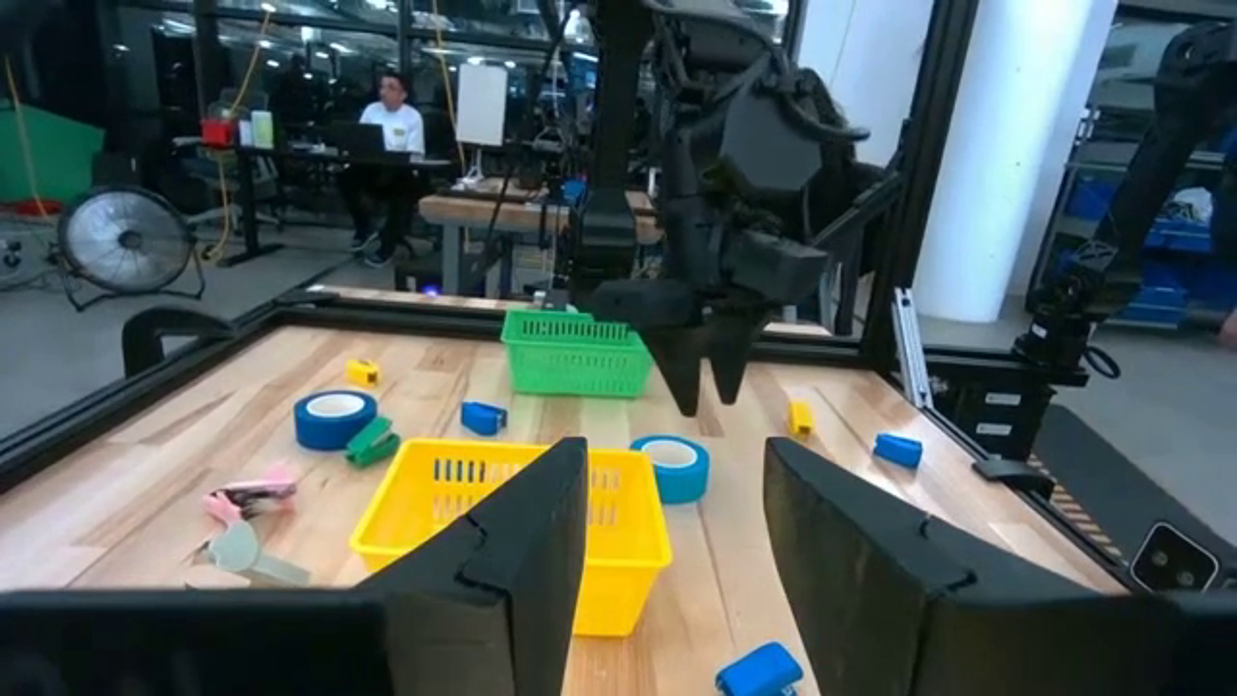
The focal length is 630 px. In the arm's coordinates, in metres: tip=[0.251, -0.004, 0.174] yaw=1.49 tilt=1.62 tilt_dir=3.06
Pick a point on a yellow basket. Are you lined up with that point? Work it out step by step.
Yellow basket: pixel (428, 493)
Where the gripper would land if lowered vertically: below the image
Error right in the image ≈ -0.117 m
Error up in the image ≈ 0.243 m
Image right, in the arm's axes = (cos(yaw), sin(yaw)) = (cos(1.49), sin(1.49)) = (0.081, 0.997)
Image up, in the arm's axes = (-sin(yaw), cos(yaw)) = (-0.997, 0.081)
Move = error right × image right + error up × image up = -0.117 × (0.081, 0.997) + 0.243 × (-0.997, 0.081) = (-0.252, -0.097) m
Goal = tip + move = (0.251, -0.004) + (-0.252, -0.097) = (-0.001, -0.101) m
Distance to move = √((-0.252)² + (-0.097)²) = 0.270 m
Lined up (within 0.02 m)? 0.270 ≥ 0.02, so no
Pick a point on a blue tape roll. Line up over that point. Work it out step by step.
Blue tape roll: pixel (681, 457)
Where the gripper would land if lowered vertically: below the image
Error right in the image ≈ 0.049 m
Error up in the image ≈ 0.335 m
Image right, in the arm's axes = (cos(yaw), sin(yaw)) = (cos(1.49), sin(1.49)) = (0.081, 0.997)
Image up, in the arm's axes = (-sin(yaw), cos(yaw)) = (-0.997, 0.081)
Move = error right × image right + error up × image up = 0.049 × (0.081, 0.997) + 0.335 × (-0.997, 0.081) = (-0.330, 0.076) m
Goal = tip + move = (0.251, -0.004) + (-0.330, 0.076) = (-0.079, 0.072) m
Distance to move = √((-0.330)² + 0.076²) = 0.339 m
Lined up already (within 0.02 m)? 0.339 ≥ 0.02, so no
